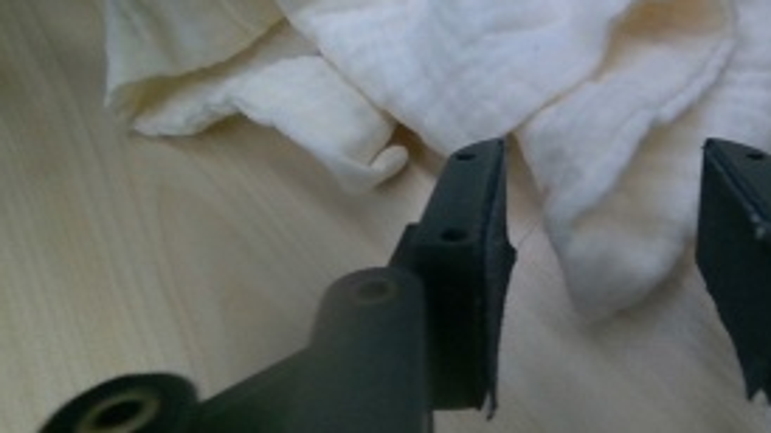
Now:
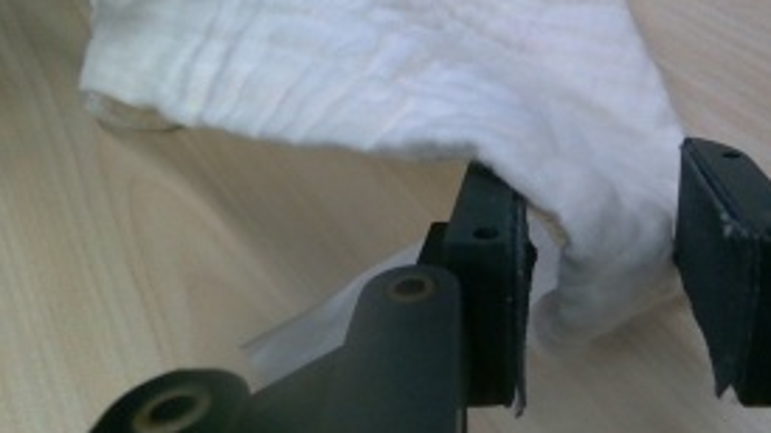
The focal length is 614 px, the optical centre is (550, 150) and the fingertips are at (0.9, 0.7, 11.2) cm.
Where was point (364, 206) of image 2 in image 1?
[404, 212]
